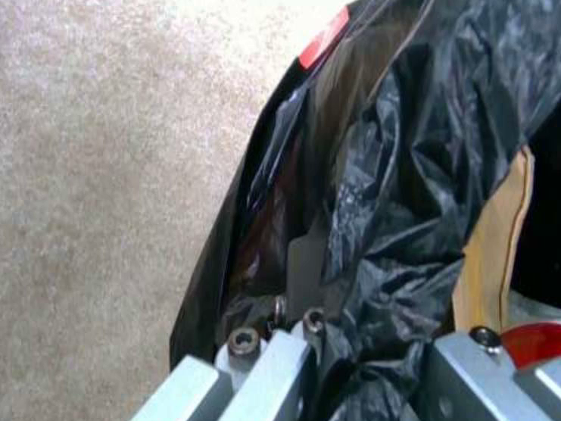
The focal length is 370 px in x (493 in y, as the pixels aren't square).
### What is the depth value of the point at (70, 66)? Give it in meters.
0.434 meters

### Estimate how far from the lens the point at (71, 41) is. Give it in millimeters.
447 millimeters

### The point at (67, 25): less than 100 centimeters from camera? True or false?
true

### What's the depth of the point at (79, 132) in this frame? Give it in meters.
0.408 meters

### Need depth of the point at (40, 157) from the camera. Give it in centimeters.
38.6 centimeters

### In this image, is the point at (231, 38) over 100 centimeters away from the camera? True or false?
false

